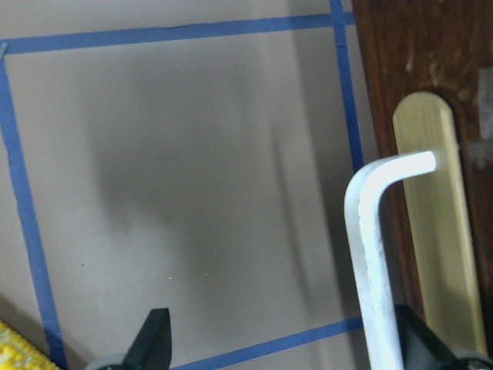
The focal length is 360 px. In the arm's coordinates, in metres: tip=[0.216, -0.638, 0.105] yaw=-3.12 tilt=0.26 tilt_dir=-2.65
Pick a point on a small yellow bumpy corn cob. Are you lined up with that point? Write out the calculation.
Small yellow bumpy corn cob: pixel (19, 354)
Spot straight below the gripper: (232, 264)
Gap right in the image ≈ -0.140 m
Gap up in the image ≈ -0.046 m
Image right, in the arm's axes = (cos(yaw), sin(yaw)) = (cos(-3.12), sin(-3.12)) = (-1.000, -0.022)
Image up, in the arm's axes = (-sin(yaw), cos(yaw)) = (0.022, -1.000)
Move = gap right · image right + gap up · image up = -0.140 · (-1.000, -0.022) + (-0.046) · (0.022, -1.000) = (0.139, 0.049) m
Target = tip + move = (0.216, -0.638) + (0.139, 0.049) = (0.355, -0.589) m
Distance to move = √(0.139² + 0.049²) = 0.147 m
Lined up (within 0.02 m)? 0.147 ≥ 0.02, so no
